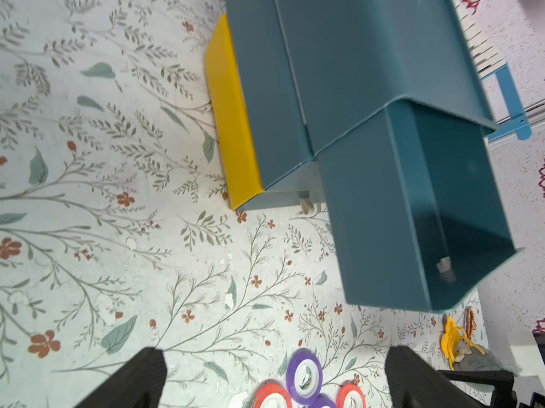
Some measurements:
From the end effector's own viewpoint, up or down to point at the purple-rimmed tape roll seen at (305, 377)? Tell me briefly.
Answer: Down, in the camera frame.
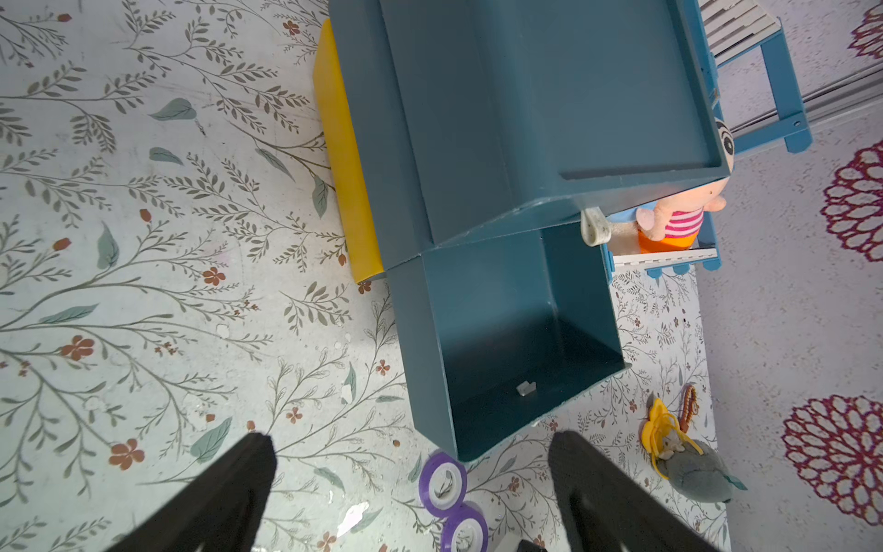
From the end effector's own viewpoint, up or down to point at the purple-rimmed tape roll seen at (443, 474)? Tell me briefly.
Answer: Down, in the camera frame.
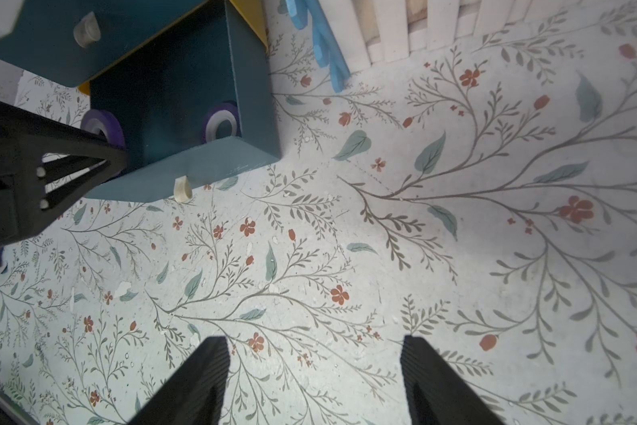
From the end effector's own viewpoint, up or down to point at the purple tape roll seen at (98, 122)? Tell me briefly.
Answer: Up, in the camera frame.
